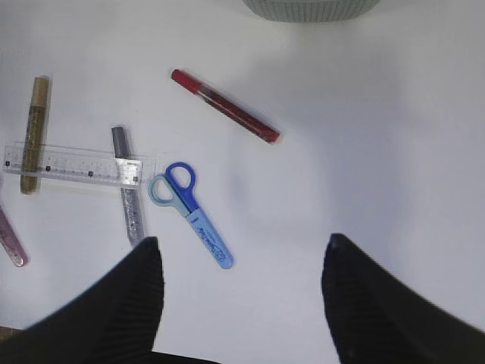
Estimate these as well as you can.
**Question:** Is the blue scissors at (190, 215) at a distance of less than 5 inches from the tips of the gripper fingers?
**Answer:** Nope.

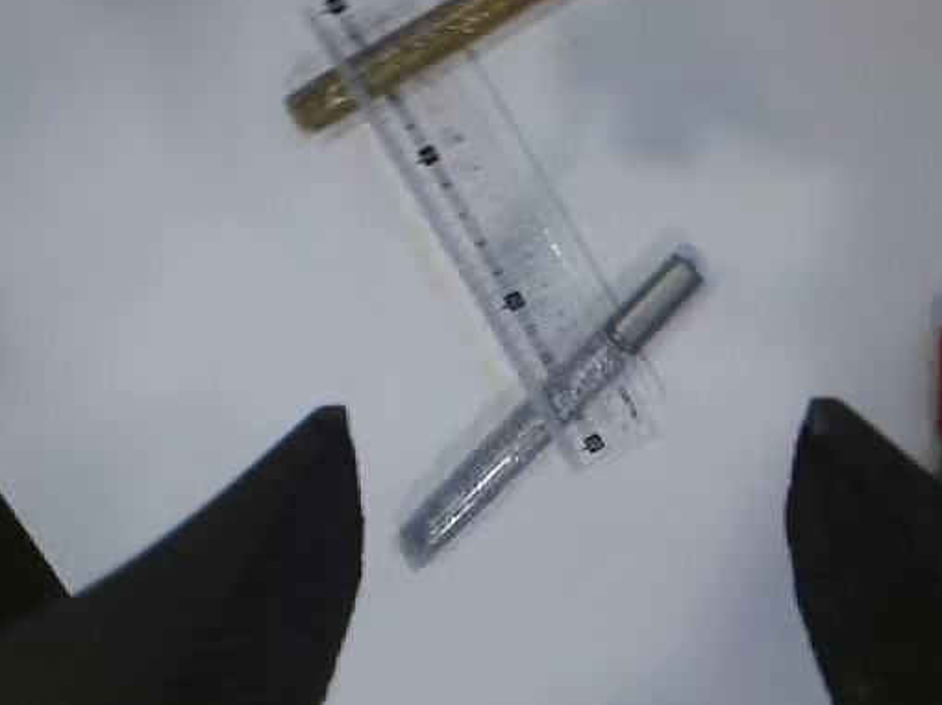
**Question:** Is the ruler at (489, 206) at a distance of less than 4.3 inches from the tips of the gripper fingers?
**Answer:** Nope.

